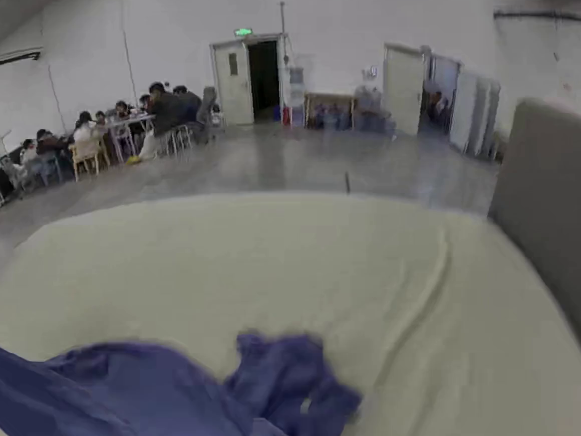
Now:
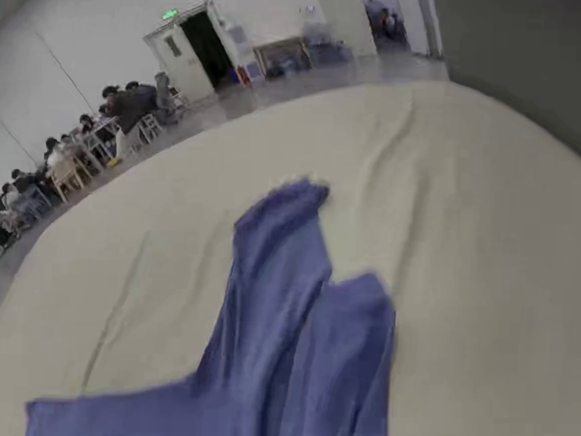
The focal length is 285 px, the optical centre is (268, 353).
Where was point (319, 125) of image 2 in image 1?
[349, 252]
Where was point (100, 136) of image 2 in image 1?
[132, 127]
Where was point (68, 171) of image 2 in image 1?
[90, 151]
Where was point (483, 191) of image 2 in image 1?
[484, 423]
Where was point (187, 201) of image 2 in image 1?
[185, 310]
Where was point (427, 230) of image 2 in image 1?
out of view
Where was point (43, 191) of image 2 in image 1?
[59, 161]
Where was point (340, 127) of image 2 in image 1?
[370, 265]
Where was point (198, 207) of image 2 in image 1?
[195, 329]
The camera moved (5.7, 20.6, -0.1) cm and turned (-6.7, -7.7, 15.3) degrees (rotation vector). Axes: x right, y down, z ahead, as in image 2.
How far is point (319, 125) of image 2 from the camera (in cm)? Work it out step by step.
Match in image 1: (349, 252)
Lens distortion: too large to triangulate
Estimated depth ≈ 52.9 cm
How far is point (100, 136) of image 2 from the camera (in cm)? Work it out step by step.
Match in image 1: (132, 127)
Lens distortion: too large to triangulate
Estimated depth ≈ 333.5 cm
